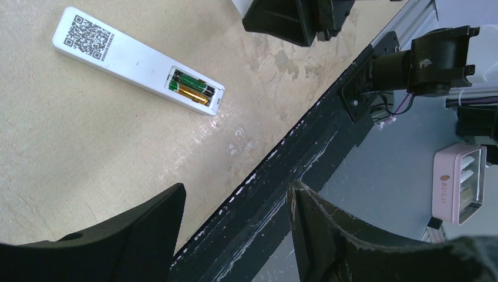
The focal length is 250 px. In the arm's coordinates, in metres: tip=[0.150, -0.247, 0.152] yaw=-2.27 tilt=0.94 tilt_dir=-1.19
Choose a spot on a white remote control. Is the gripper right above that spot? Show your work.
White remote control: at (87, 40)
Where the gripper would land: (170, 159)
Gap right in the picture ≈ -0.074 m
Gap up in the picture ≈ 0.102 m
Picture right, in the arm's axes = (cos(yaw), sin(yaw)) = (cos(-2.27), sin(-2.27)) = (-0.644, -0.765)
Picture up, in the arm's axes = (-sin(yaw), cos(yaw)) = (0.765, -0.644)
Move = gap right * picture right + gap up * picture up = -0.074 * (-0.644, -0.765) + 0.102 * (0.765, -0.644) = (0.126, -0.009) m
New position = tip + move = (0.150, -0.247) + (0.126, -0.009) = (0.276, -0.256) m
Distance to move = sqrt(0.126^2 + (-0.009)^2) = 0.126 m
Lined up (within 0.02 m)? 0.126 >= 0.02, so no
